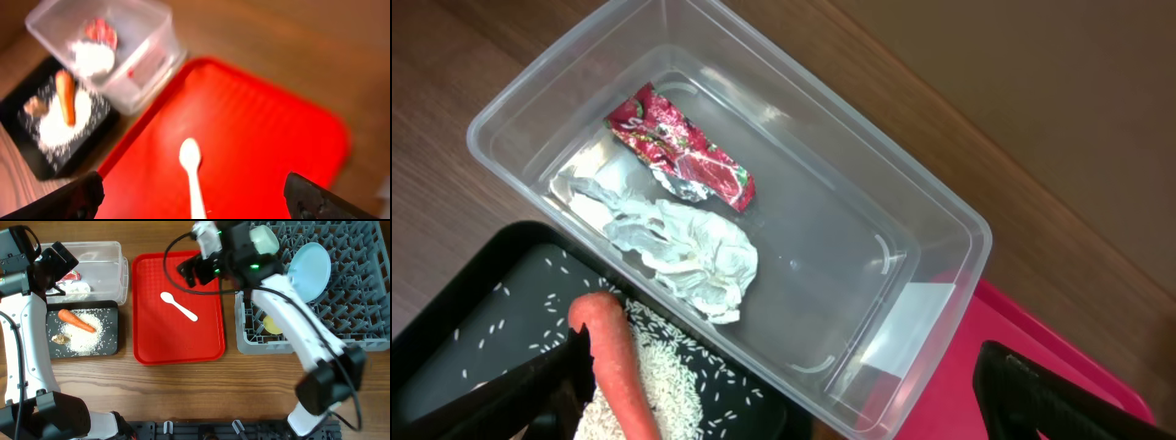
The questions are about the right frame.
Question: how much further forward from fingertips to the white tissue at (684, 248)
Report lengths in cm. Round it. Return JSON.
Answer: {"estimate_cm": 20}

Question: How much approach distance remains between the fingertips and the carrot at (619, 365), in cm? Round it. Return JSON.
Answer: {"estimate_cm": 14}

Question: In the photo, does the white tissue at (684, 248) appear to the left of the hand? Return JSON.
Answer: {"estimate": true}

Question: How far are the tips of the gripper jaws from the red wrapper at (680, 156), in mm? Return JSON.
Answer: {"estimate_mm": 278}

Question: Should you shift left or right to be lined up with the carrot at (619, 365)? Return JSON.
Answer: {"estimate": "left"}

